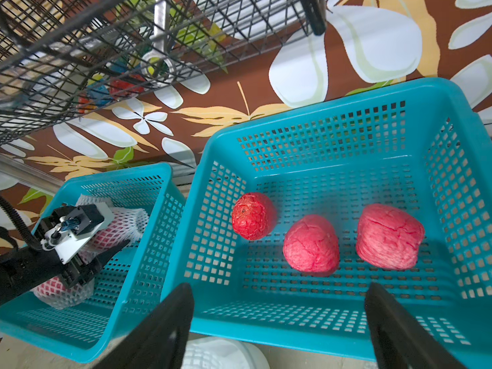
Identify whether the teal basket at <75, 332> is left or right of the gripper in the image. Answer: Left
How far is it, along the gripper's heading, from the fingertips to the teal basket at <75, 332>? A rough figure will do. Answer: 126 mm
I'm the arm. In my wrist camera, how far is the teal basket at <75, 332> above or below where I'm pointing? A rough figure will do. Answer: 253 mm down
